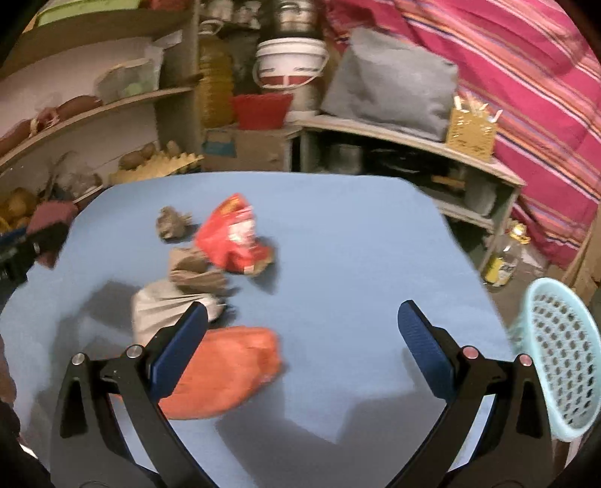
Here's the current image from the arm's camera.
pixel of the red tub - (x=260, y=111)
camera depth of the white bucket - 70.4 cm
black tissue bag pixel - not in frame
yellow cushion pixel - no yellow cushion in this image
the grey cushion at (x=390, y=85) depth (from camera) - 57.7 cm
